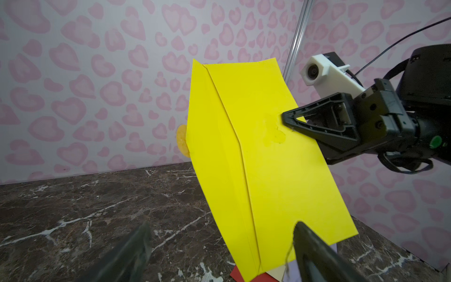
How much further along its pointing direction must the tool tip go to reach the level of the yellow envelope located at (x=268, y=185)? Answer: 0.050 m
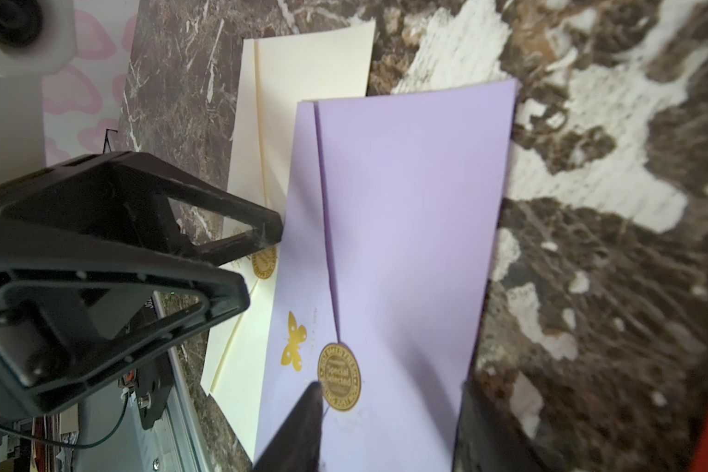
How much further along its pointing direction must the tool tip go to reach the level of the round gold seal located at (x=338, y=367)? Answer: 0.031 m
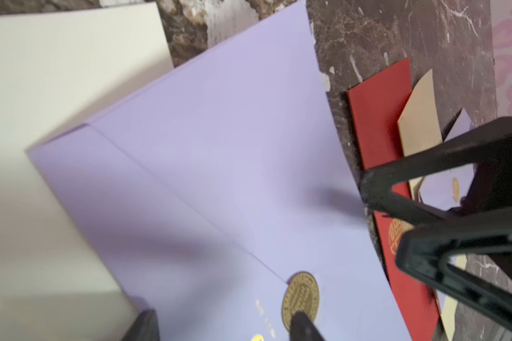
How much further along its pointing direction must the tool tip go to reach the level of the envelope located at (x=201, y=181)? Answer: 0.035 m
